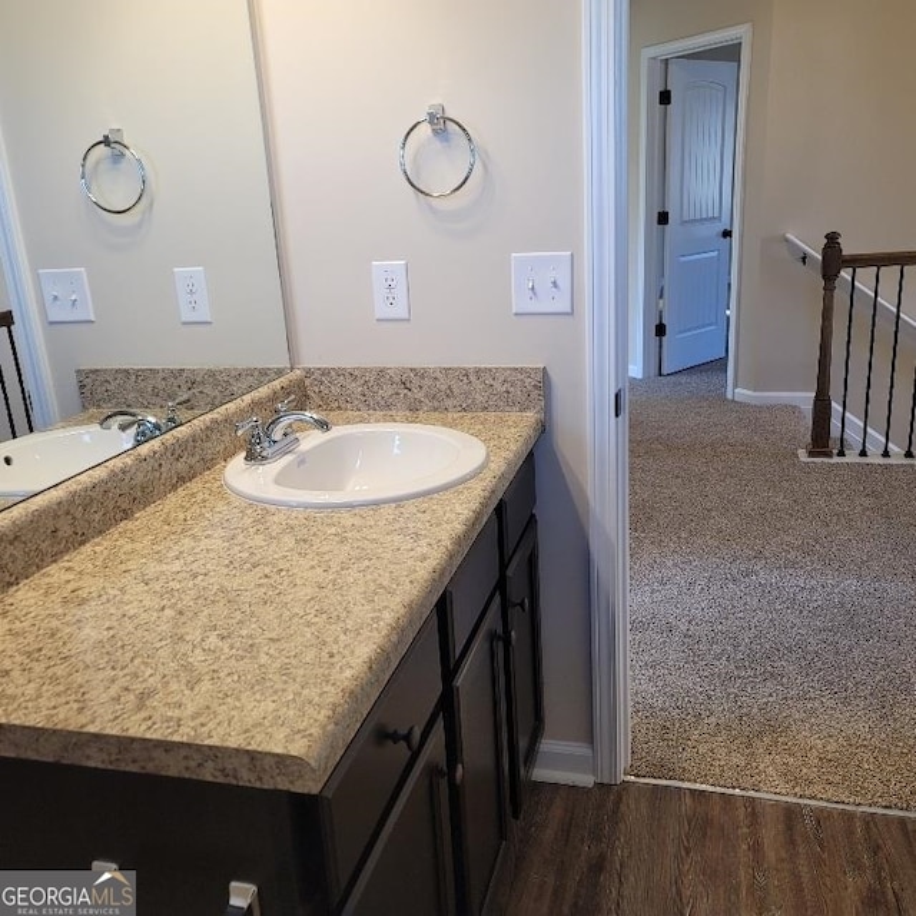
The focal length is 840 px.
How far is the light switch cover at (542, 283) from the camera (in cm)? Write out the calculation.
Edges: (542, 252), (542, 315)
Physical span ≈ 12.3 cm
Span in pixels = 315 - 252 = 63 px
Distance = focal length · physical span / span in pixels = 840 · 12.3 / 63 = 164.0 cm
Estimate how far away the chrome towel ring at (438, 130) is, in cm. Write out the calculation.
Edges: (408, 185), (466, 127)
Physical span ≈ 15.9 cm
Span in pixels = √((466 - 408)² + (185 - 127)²) = 82 px
Distance = focal length · physical span / span in pixels = 840 · 15.9 / 82 = 162.9 cm
